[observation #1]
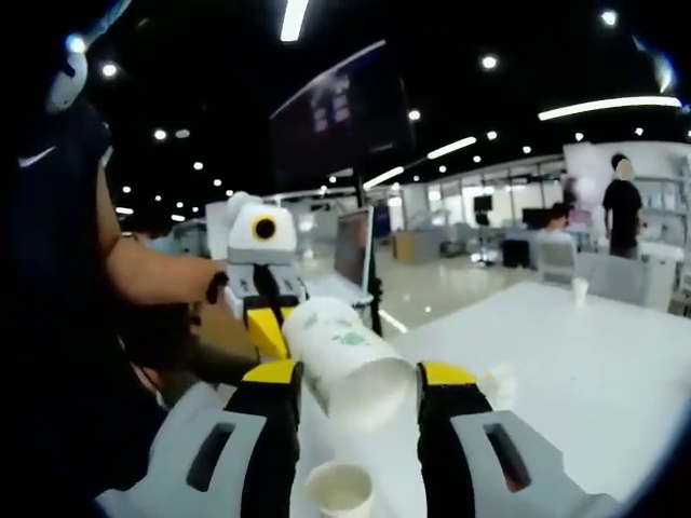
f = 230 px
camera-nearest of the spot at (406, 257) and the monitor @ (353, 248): the monitor @ (353, 248)
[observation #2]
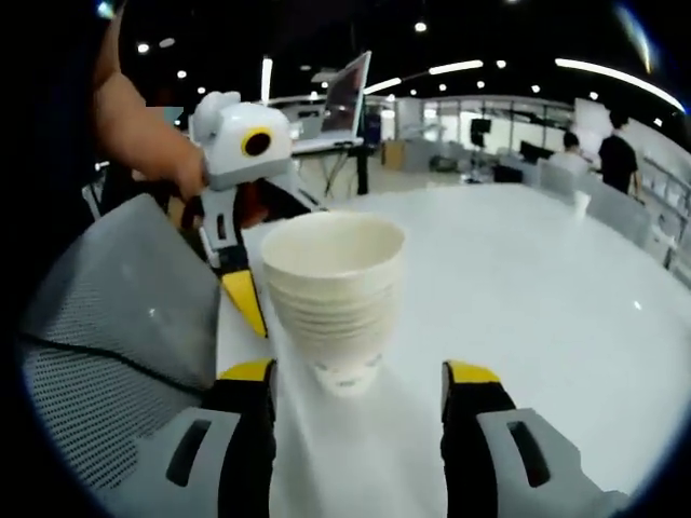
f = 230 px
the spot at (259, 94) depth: 435.9 cm
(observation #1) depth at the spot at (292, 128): 68.6 cm
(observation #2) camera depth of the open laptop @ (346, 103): 49.1 cm
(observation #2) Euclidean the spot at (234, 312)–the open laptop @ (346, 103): 55.2 cm
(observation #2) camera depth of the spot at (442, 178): 436.4 cm
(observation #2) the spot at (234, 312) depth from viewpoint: 22.7 cm
